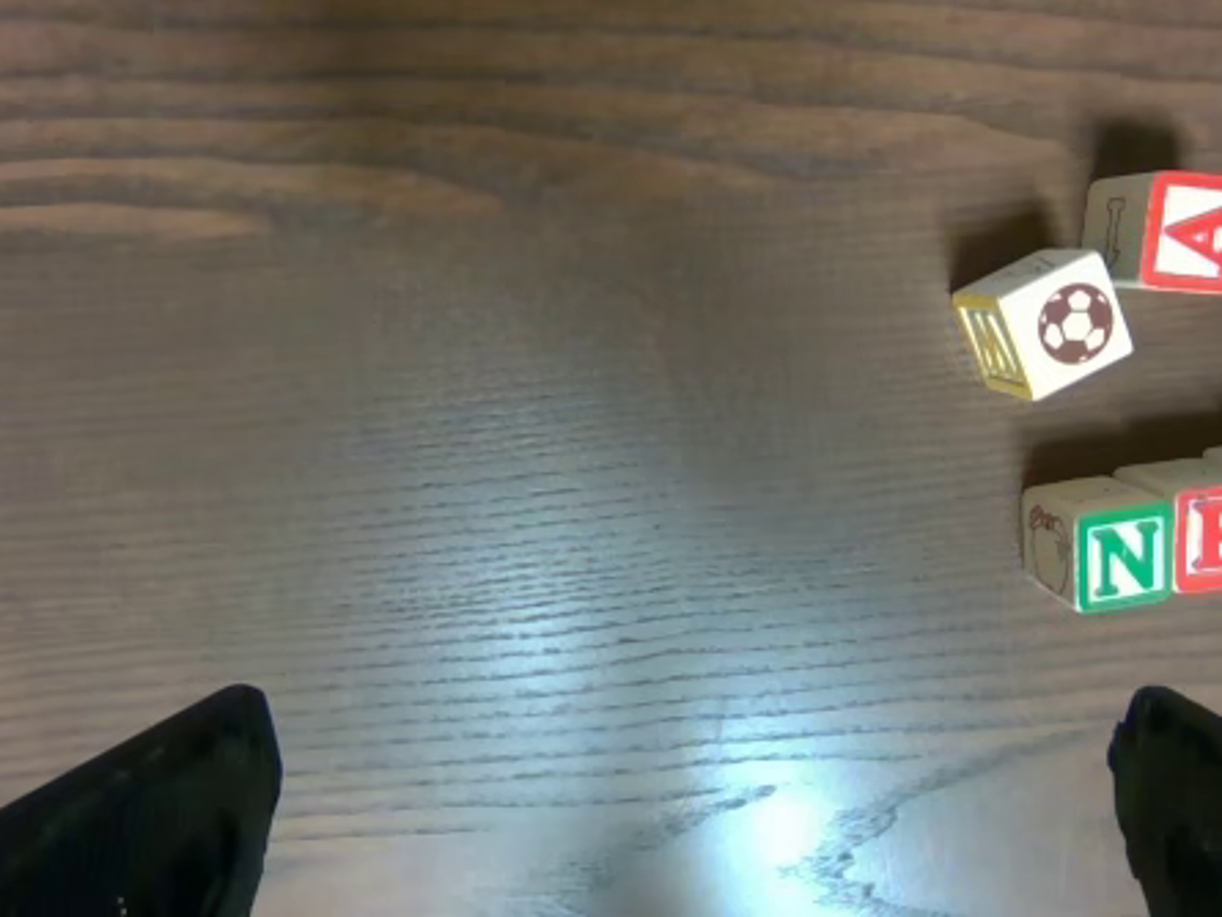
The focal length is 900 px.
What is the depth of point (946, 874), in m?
0.291
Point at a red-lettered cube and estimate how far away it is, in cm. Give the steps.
Pixel: (1165, 218)
Endpoints: (1162, 290), (1174, 170)
Apparent span = √((1174 - 1162)² + (290 - 170)²) = 121 px
Actual span ≈ 3.1 cm
Distance from the camera = focal length × actual span / apparent span = 900 × 3.1 / 121 = 23.1 cm
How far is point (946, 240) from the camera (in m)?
0.255
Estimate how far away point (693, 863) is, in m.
0.278
